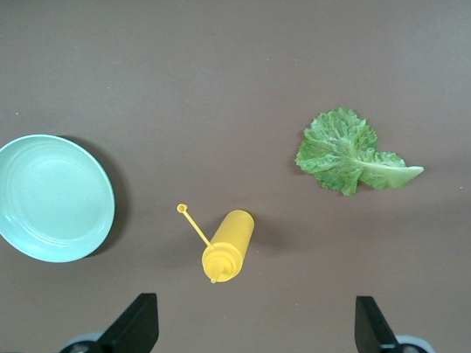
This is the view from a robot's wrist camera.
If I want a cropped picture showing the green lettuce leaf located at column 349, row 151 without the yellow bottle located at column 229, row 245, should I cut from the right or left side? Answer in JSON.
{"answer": "left"}
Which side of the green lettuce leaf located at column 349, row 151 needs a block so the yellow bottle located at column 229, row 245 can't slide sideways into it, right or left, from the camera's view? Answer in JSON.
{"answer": "left"}
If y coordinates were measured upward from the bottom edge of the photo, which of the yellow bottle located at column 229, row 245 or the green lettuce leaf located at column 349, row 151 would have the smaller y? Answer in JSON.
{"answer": "the yellow bottle"}
